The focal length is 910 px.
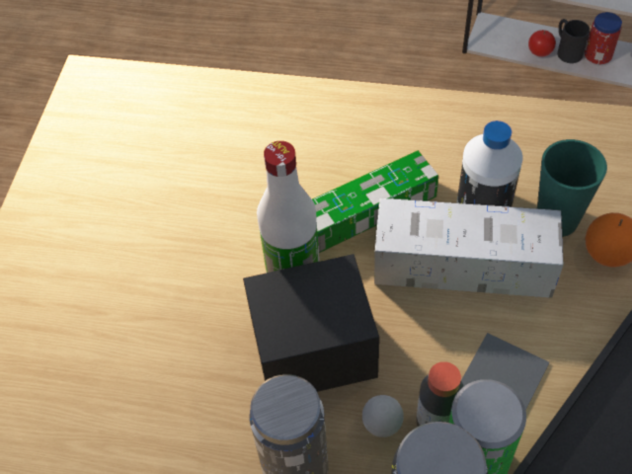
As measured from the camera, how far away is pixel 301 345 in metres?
0.883

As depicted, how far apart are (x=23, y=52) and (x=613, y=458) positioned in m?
2.078

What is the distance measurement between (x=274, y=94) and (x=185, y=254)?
0.269 m

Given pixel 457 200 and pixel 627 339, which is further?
pixel 457 200

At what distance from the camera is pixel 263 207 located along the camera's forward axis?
0.899 metres

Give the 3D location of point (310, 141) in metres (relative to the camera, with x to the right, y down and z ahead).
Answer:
(-0.007, -0.121, 1.151)

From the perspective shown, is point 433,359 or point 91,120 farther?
point 91,120

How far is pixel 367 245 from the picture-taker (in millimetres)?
1058

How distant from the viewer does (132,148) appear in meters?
1.156

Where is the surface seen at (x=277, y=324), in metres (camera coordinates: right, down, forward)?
(-0.038, 0.087, 0.897)

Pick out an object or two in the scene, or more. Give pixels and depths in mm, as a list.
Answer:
- box [468,247]: 968 mm
- jar [288,427]: 772 mm
- bottle [285,212]: 886 mm
- cup [571,172]: 1033 mm

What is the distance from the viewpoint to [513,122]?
1154 millimetres

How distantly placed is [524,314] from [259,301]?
0.300 metres

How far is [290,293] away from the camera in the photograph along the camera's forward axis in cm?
91.7

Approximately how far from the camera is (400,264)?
986 millimetres

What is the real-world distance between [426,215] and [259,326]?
0.231 metres

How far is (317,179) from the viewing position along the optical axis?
1116mm

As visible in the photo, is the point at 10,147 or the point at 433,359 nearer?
the point at 433,359
